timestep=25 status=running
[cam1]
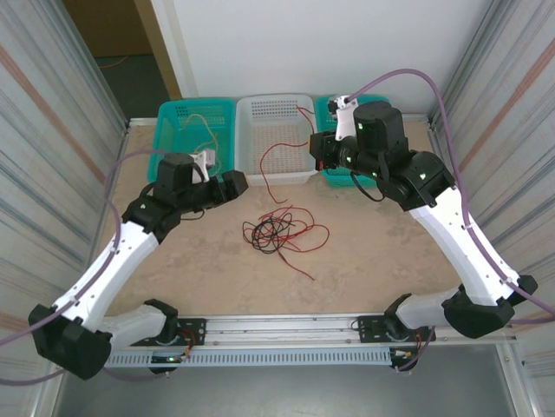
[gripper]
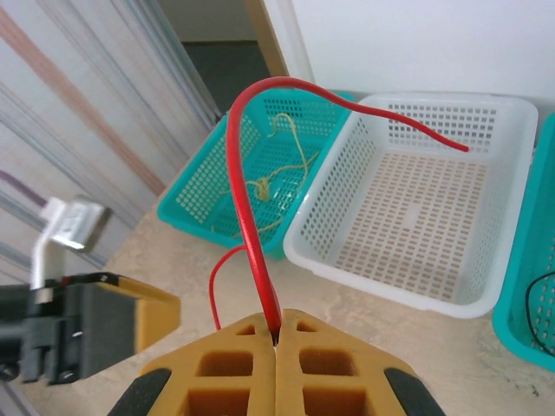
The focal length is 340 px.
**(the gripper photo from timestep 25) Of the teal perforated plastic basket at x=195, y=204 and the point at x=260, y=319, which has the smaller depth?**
Of the teal perforated plastic basket at x=195, y=204 and the point at x=260, y=319, the camera is closer to the point at x=260, y=319.

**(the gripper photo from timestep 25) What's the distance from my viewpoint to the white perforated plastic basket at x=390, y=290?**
As far as I can tell, the white perforated plastic basket at x=390, y=290 is 39.0 cm from the camera.

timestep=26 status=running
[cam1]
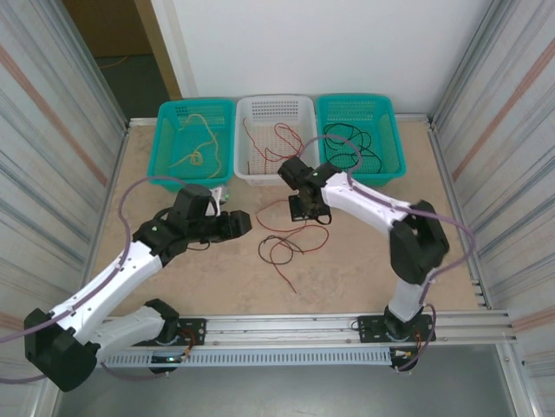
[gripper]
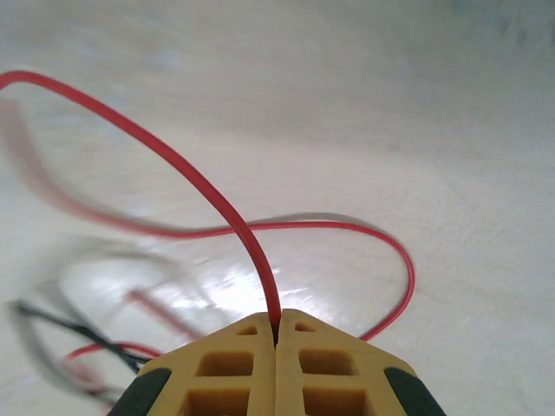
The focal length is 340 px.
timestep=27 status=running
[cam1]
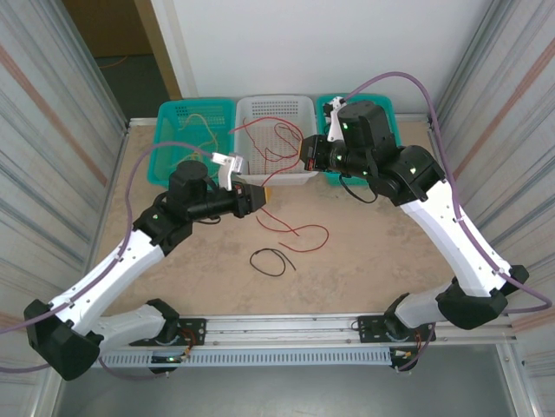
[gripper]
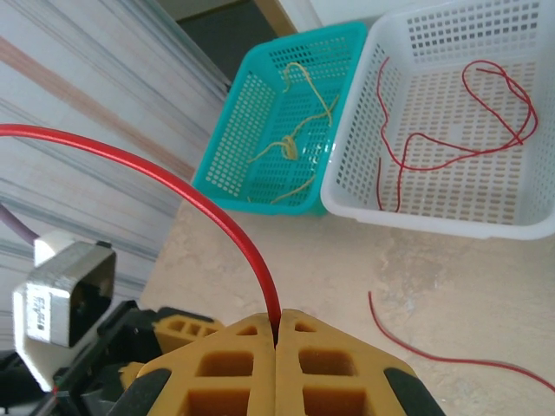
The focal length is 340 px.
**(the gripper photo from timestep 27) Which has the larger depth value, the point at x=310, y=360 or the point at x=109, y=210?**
Between the point at x=310, y=360 and the point at x=109, y=210, the more distant from the lens is the point at x=109, y=210.

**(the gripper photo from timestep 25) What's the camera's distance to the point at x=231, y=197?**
The depth of the point at x=231, y=197 is 71.3 cm.

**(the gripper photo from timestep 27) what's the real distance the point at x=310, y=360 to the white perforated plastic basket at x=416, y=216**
The distance of the point at x=310, y=360 from the white perforated plastic basket at x=416, y=216 is about 34.3 cm.

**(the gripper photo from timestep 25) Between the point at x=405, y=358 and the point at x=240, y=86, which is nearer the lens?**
Of the point at x=240, y=86 and the point at x=405, y=358, the one in front from the camera's view is the point at x=405, y=358.

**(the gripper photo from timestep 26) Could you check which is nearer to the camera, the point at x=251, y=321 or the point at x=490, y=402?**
Measured from the camera, the closer of the point at x=251, y=321 and the point at x=490, y=402 is the point at x=251, y=321.

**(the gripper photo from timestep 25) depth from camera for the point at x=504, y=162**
The point at x=504, y=162 has a depth from the camera of 49.7 cm.

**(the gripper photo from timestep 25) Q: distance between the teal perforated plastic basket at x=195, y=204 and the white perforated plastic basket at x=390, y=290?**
Taking depth into account, the teal perforated plastic basket at x=195, y=204 and the white perforated plastic basket at x=390, y=290 are 41.7 cm apart.

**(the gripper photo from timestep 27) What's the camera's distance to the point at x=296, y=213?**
From the lens, the point at x=296, y=213 is about 47.3 cm away.

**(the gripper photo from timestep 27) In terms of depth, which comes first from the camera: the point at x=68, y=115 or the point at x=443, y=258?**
Between the point at x=443, y=258 and the point at x=68, y=115, the nearer to the camera turns out to be the point at x=443, y=258.

